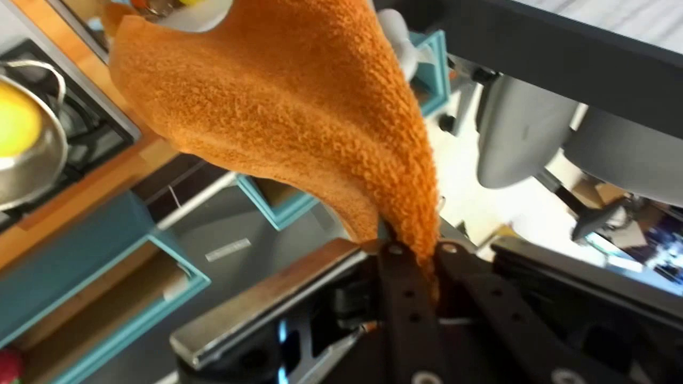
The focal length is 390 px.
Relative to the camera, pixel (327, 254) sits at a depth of 5 in.
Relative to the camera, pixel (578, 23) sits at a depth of 12 in.
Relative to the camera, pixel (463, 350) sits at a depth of 3 in.
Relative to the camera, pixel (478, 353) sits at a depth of 3 in.
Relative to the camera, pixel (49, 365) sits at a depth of 16 in.
